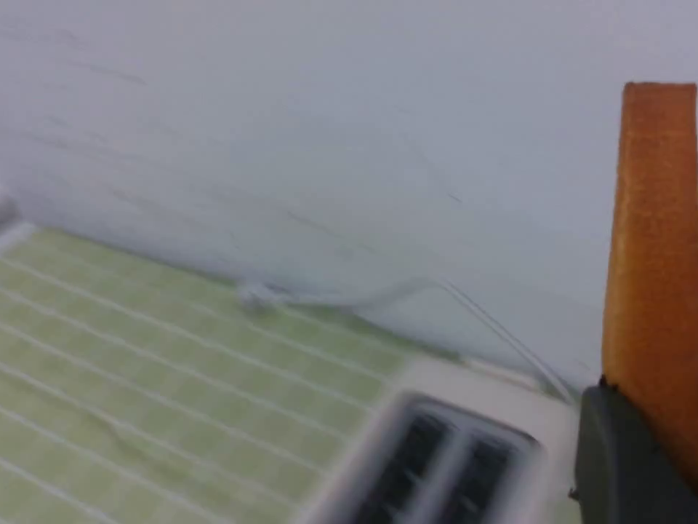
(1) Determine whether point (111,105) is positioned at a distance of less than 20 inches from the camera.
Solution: No
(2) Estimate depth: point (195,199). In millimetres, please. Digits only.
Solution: 749
